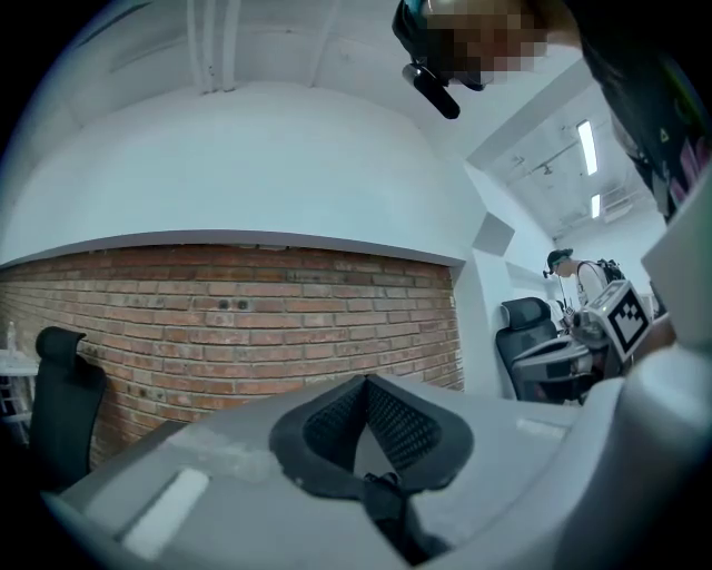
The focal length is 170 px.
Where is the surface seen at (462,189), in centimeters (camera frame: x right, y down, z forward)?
(61.6, -60.0, 82.8)

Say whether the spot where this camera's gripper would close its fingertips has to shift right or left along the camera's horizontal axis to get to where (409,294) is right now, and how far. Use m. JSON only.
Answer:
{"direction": "right", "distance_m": 0.240}

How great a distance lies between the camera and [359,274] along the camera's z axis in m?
0.74

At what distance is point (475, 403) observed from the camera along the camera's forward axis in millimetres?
61

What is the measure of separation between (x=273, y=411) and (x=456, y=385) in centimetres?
103.0

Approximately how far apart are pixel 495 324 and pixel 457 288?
11.37 inches

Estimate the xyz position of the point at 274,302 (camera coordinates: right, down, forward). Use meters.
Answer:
(-0.316, 0.048, 0.579)

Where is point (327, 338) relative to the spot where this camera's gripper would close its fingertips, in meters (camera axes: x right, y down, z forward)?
(-0.130, 0.135, 0.505)

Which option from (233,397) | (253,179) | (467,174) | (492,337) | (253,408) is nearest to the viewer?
(253,408)

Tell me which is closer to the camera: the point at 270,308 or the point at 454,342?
the point at 270,308

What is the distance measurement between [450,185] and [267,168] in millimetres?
1043

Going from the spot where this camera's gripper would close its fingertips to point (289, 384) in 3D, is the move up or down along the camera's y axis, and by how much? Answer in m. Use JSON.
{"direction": "down", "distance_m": 0.285}

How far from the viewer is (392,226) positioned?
696 mm

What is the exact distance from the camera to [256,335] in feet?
1.73

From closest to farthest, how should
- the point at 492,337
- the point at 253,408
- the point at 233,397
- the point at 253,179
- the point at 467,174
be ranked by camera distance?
the point at 253,408 < the point at 233,397 < the point at 253,179 < the point at 492,337 < the point at 467,174

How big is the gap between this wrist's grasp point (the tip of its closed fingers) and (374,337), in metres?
0.59

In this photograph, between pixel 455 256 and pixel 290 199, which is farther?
pixel 455 256

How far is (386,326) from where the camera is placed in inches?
28.19

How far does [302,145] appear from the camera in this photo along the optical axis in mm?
644

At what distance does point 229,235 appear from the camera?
1.571 feet

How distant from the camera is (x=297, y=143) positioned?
25.12 inches

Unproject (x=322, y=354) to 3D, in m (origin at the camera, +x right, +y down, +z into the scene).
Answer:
(-0.140, 0.243, 0.592)

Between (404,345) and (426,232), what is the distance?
55.8cm

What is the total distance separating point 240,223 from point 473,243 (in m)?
1.08

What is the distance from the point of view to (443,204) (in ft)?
3.01

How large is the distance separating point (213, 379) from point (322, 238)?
63.7 cm

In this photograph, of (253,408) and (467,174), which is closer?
(253,408)
